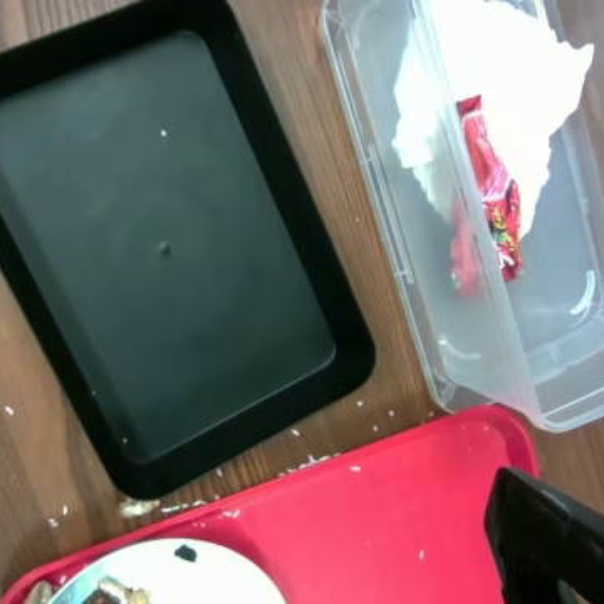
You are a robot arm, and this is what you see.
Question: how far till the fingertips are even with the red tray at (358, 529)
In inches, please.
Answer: Approx. 8.5 in.

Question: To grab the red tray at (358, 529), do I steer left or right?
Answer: Right.

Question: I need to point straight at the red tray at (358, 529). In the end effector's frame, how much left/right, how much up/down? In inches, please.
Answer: 3.8 in right, 10.0 in down.

